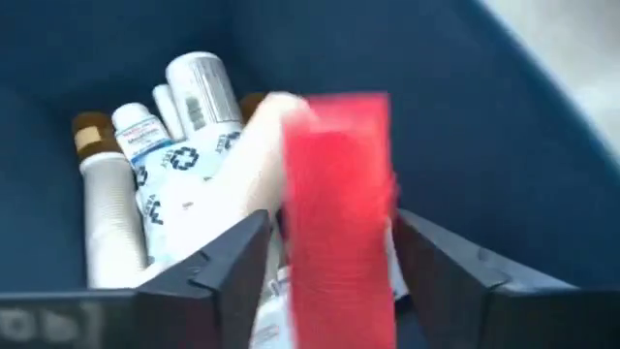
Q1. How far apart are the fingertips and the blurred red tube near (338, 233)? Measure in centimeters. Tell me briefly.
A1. The distance separating the blurred red tube near (338, 233) from the fingertips is 1.0 cm.

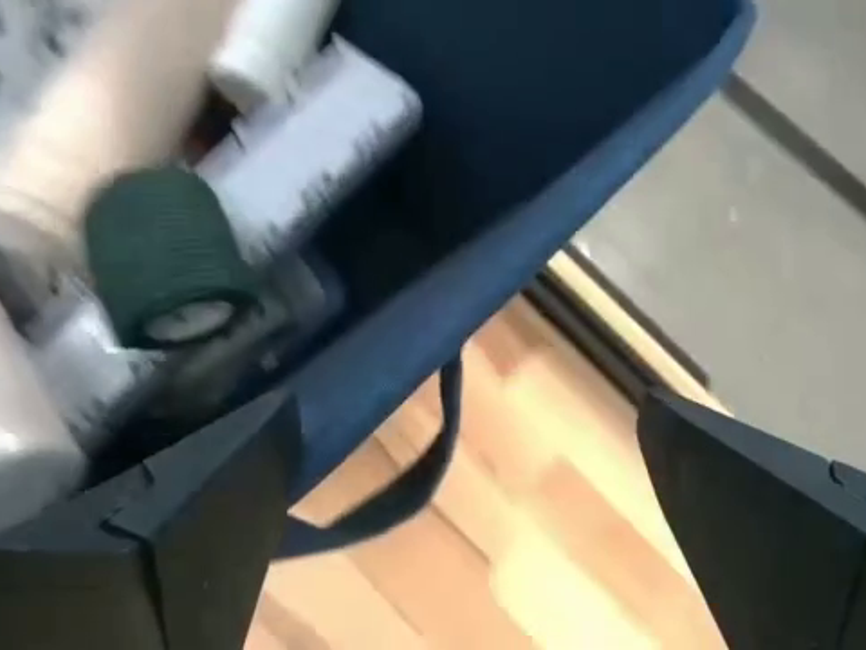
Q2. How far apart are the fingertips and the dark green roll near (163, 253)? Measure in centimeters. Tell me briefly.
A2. The distance separating the dark green roll near (163, 253) from the fingertips is 13.3 cm.

